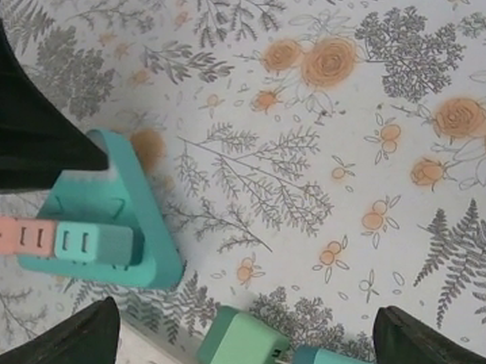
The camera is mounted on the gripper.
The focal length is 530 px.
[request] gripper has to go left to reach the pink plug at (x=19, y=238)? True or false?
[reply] True
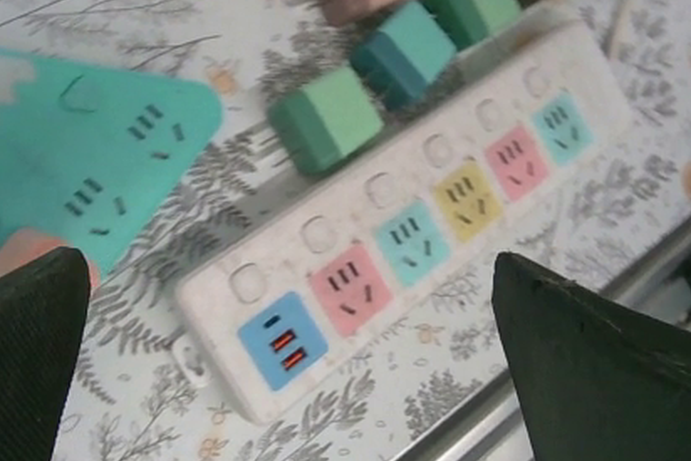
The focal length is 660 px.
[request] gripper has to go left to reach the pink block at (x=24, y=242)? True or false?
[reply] True
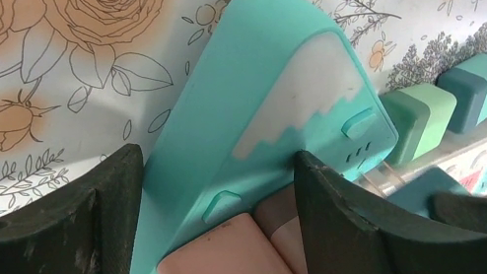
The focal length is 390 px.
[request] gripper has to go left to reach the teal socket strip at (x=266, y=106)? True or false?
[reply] False
